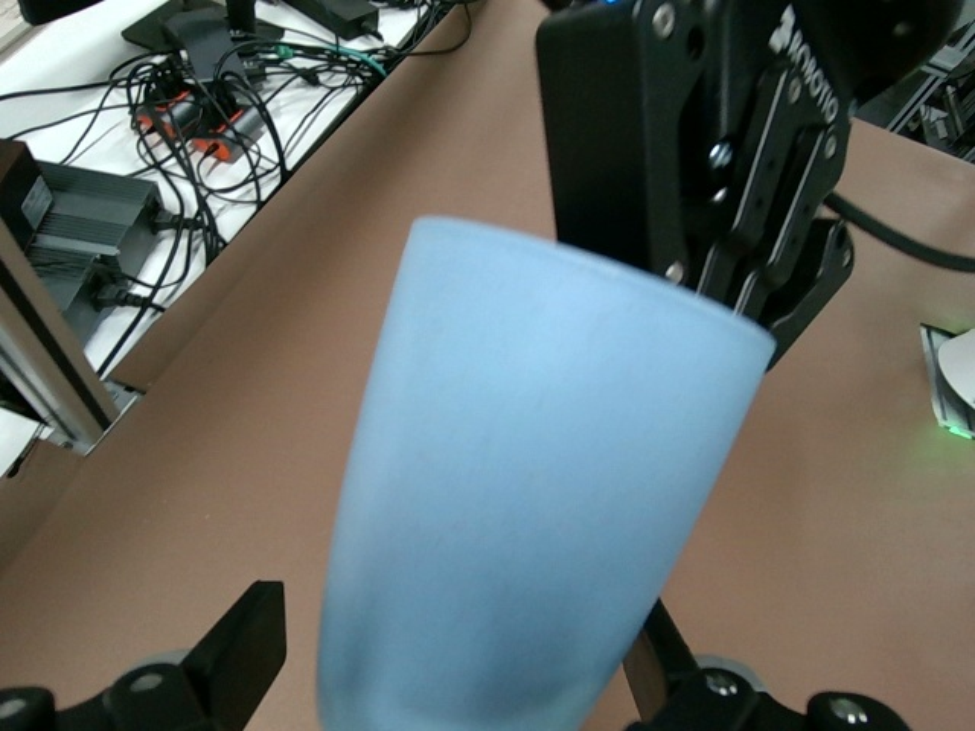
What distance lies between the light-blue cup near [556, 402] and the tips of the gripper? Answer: around 9.6 cm
